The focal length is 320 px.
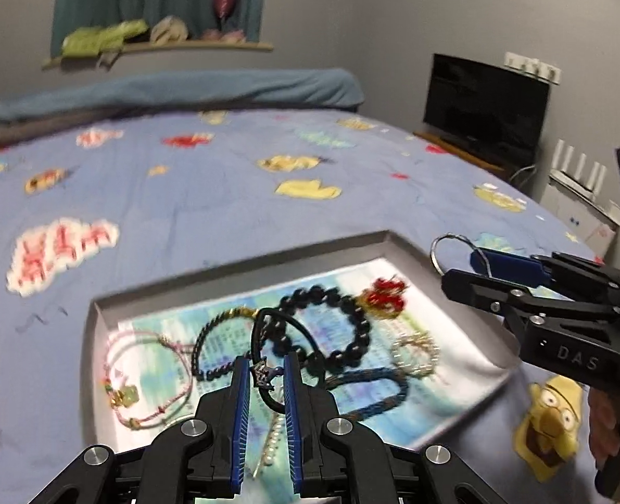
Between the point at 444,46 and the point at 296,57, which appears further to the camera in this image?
the point at 296,57

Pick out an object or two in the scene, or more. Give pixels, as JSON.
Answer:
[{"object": "black cord bracelet", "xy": [275, 330]}]

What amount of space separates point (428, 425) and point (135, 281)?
27.8cm

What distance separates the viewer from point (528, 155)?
1181 mm

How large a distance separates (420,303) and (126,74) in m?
2.241

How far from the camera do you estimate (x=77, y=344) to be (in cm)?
19.7

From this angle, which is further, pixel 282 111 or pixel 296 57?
pixel 296 57

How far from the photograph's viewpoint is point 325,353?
0.229m

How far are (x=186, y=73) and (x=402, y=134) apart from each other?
803 millimetres

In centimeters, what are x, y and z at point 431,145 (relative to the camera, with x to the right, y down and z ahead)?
(39.4, -34.7, 94.4)

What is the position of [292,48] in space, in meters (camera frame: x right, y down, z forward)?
(-0.078, -1.564, 2.105)

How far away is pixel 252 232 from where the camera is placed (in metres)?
0.367

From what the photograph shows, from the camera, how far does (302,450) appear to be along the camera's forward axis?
6.8cm

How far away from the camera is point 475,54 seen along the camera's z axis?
136.2 centimetres

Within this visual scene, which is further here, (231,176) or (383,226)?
(231,176)

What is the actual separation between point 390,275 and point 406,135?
844 mm

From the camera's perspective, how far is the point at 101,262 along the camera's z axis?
0.288m

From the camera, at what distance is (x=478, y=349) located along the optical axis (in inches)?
9.57
